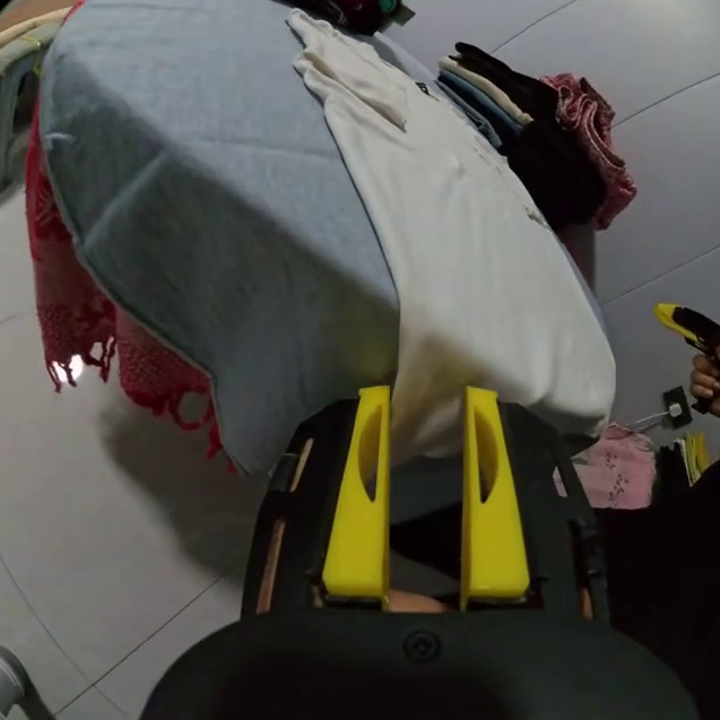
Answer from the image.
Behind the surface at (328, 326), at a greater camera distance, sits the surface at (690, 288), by 52 cm.
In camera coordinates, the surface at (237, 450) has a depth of 25 cm.
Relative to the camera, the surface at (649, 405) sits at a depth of 88 cm.
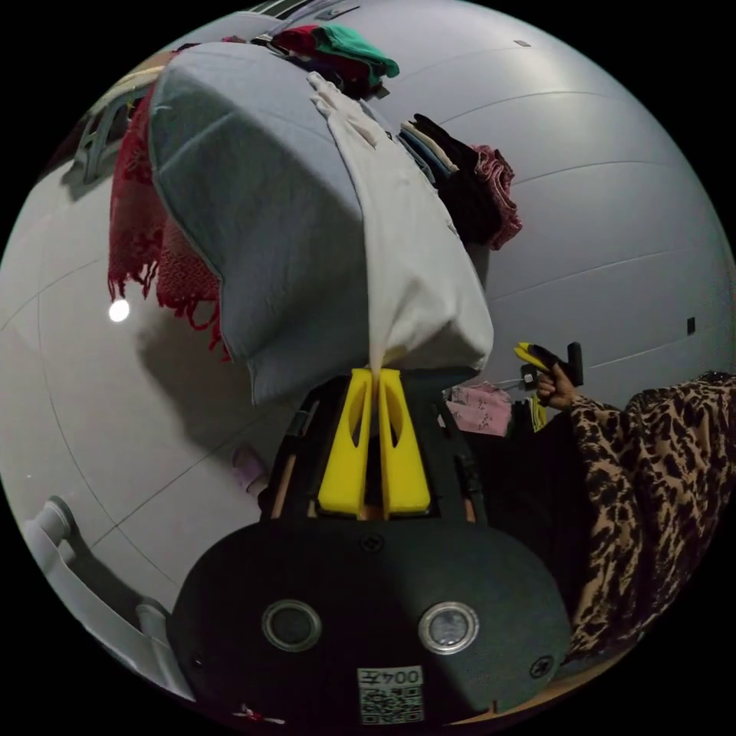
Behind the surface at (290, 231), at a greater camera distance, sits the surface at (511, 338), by 92 cm.
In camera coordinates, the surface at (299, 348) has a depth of 25 cm.
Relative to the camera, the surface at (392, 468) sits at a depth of 7 cm.
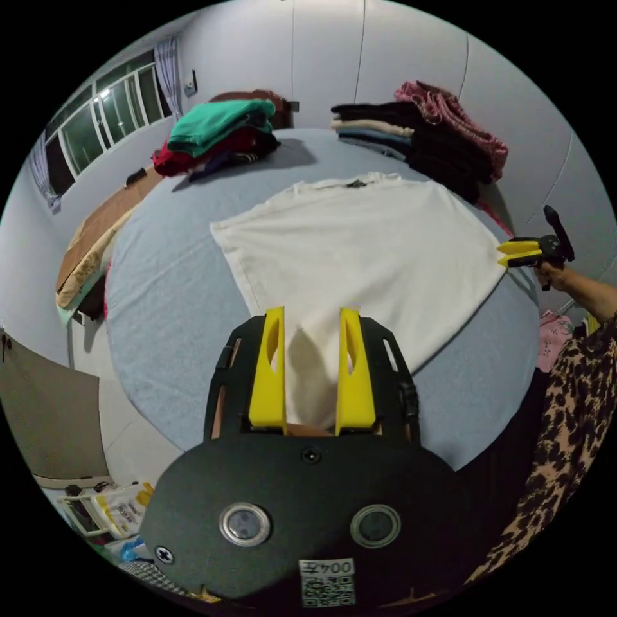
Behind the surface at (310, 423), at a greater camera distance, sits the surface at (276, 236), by 9 cm.
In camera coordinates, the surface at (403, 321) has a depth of 19 cm.
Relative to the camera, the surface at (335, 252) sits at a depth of 23 cm.
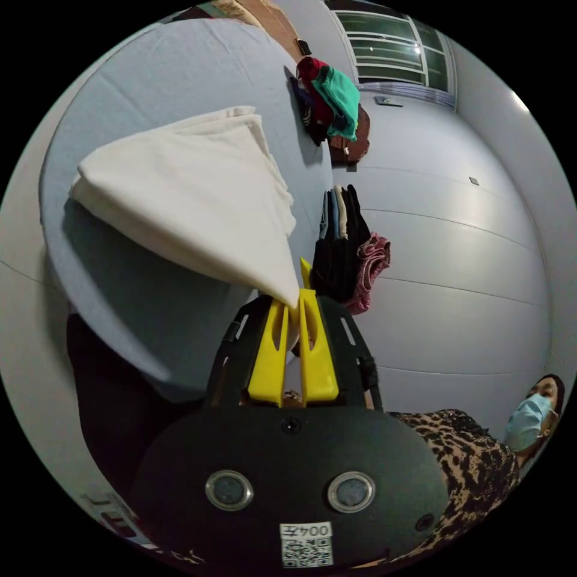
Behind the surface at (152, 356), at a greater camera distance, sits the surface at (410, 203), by 83 cm.
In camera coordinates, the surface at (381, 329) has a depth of 92 cm.
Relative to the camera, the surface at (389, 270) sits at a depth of 97 cm.
